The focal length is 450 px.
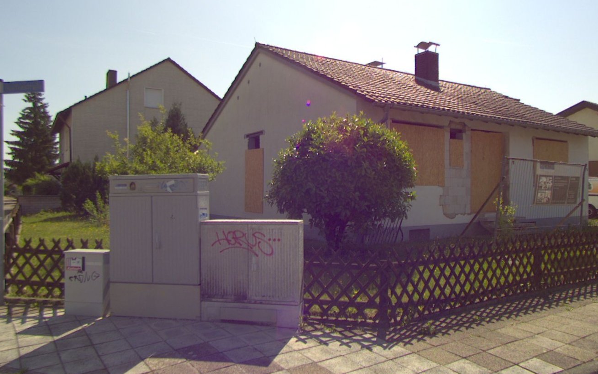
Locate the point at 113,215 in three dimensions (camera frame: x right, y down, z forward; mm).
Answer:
(-2154, 319, 5186)

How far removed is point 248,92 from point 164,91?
17.1 meters

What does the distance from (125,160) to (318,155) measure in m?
4.56

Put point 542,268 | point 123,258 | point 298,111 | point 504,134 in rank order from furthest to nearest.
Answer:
point 504,134
point 298,111
point 542,268
point 123,258

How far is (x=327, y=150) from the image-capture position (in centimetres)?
791

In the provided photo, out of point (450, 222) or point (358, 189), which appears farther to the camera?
point (450, 222)

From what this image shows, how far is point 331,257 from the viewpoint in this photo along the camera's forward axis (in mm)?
8924

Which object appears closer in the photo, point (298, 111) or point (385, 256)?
point (385, 256)

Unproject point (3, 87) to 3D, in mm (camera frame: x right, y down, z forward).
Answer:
(-3823, -1229, 5732)

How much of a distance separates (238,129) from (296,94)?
12.3ft

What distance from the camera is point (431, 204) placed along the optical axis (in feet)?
41.1

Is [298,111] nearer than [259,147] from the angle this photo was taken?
Yes

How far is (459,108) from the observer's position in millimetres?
12072

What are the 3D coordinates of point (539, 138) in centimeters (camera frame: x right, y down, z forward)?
(807, -157, 1553)

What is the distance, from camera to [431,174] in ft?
41.0

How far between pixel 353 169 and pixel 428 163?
5.25m

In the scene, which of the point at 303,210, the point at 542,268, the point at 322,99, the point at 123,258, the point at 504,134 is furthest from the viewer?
the point at 504,134

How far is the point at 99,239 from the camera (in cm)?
565

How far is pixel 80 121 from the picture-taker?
2803 cm

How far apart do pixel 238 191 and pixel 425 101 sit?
751 cm

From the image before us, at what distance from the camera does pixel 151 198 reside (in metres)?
5.10

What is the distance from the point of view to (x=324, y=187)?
25.4ft

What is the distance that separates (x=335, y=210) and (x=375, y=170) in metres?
0.93
